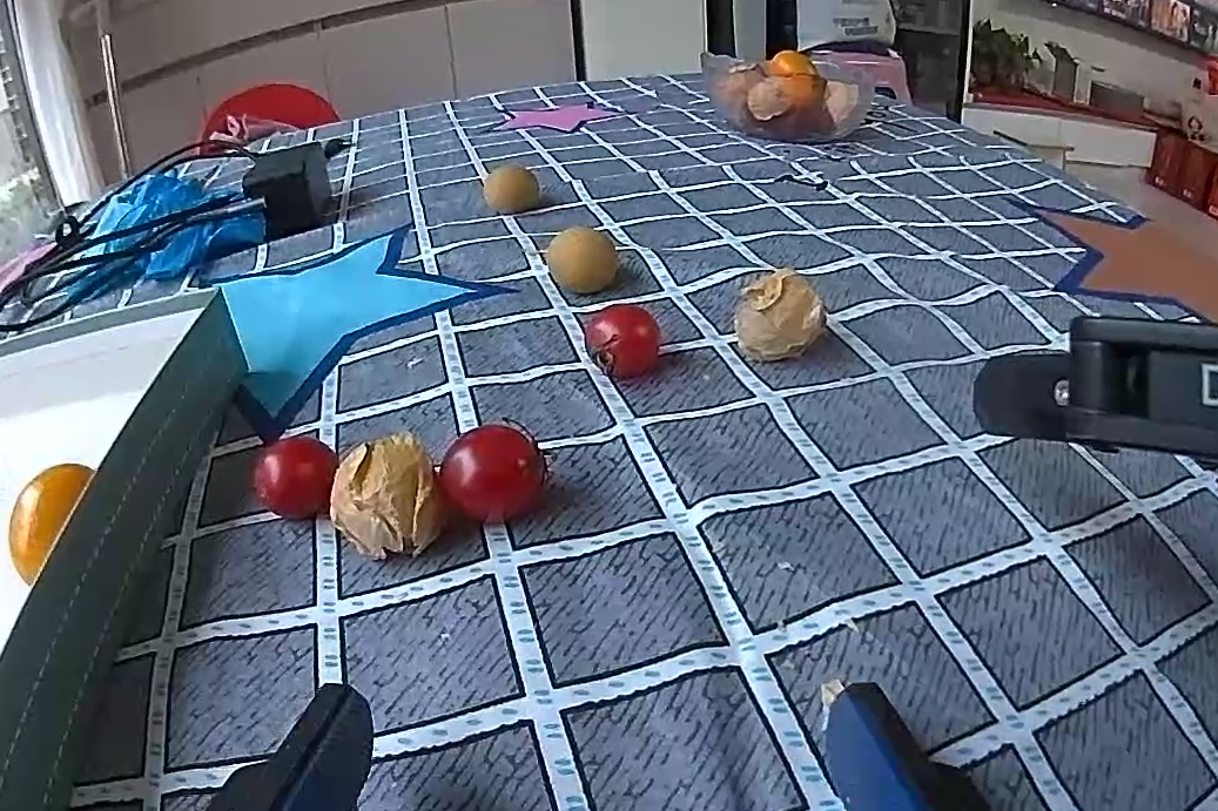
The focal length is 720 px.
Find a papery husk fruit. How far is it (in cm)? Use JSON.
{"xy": [384, 495], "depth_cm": 15.4}
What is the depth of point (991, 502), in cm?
16.7
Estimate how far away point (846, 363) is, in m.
0.217
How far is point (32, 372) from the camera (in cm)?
22.5
